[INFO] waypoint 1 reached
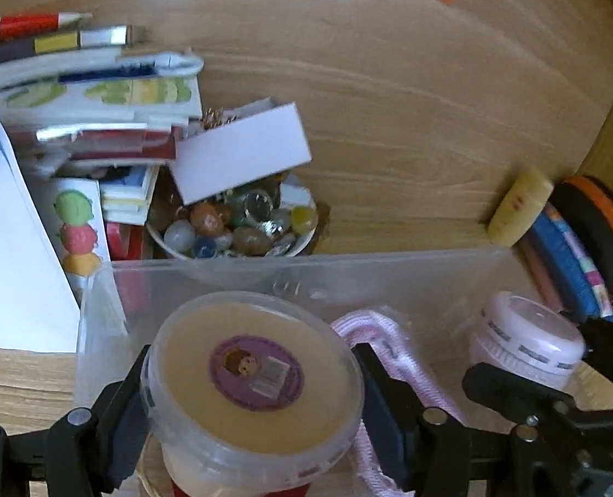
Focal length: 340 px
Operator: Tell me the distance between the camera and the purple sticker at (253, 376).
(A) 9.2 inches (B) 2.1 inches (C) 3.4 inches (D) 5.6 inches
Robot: C
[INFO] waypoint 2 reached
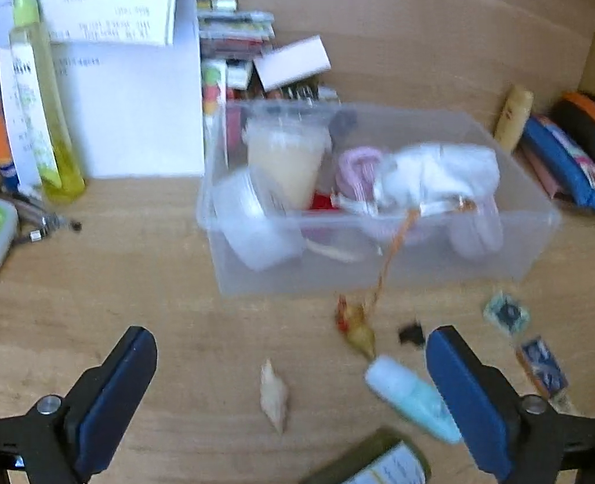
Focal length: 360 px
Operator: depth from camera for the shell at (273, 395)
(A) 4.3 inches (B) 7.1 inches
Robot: B
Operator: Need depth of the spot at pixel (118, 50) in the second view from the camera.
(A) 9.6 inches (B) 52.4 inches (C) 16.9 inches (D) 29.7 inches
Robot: A
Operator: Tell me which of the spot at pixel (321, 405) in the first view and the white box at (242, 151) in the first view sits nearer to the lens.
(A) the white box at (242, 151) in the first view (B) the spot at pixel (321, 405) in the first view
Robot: B
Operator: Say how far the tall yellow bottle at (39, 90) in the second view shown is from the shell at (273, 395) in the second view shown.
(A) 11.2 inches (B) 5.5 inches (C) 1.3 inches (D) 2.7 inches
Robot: A
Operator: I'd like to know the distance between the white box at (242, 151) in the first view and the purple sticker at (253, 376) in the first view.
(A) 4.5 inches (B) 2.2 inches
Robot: A
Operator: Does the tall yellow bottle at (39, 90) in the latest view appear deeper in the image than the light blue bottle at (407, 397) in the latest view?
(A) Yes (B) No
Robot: A
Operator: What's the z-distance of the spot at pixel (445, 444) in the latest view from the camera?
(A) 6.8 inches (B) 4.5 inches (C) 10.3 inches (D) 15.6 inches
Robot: A
